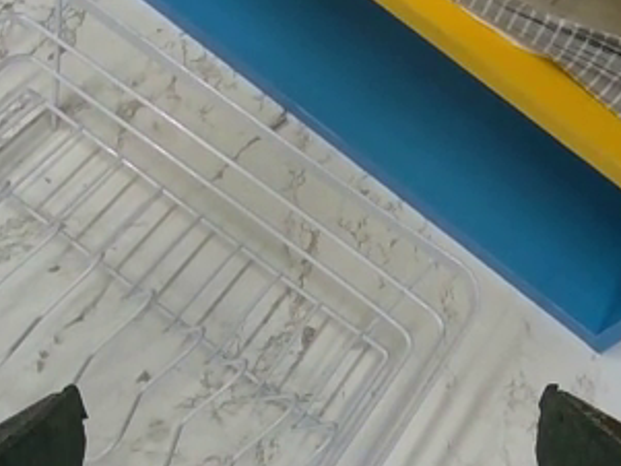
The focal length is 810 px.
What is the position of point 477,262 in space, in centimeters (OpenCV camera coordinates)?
(11.3, 2.1, 54.3)

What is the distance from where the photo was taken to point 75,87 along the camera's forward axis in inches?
20.96

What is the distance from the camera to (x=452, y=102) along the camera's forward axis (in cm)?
58.5

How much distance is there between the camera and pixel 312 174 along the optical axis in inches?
21.47

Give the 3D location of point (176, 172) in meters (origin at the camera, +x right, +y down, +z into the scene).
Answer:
(-0.085, -0.038, 0.523)

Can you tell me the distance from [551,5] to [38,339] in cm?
33.5

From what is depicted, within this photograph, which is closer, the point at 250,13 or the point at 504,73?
the point at 504,73

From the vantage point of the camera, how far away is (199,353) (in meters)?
0.47

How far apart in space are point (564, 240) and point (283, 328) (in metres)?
0.21

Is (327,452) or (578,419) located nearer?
(578,419)

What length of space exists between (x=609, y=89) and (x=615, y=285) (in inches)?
6.68

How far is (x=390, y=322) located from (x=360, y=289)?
0.03 metres

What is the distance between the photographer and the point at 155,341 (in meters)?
0.47

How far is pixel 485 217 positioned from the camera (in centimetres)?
54.7

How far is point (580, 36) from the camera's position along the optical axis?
0.41 meters

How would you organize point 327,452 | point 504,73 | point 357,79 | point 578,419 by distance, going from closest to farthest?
point 578,419 < point 504,73 < point 327,452 < point 357,79

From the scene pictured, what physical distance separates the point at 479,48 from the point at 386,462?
23.9 cm

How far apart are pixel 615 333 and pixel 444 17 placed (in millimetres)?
228

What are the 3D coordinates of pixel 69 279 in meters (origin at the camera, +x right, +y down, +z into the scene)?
(-0.141, 0.028, 0.473)

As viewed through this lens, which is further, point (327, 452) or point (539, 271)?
point (539, 271)

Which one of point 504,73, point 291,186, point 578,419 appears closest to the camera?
point 578,419

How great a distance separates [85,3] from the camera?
55.7 centimetres

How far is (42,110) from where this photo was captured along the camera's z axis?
52.1cm
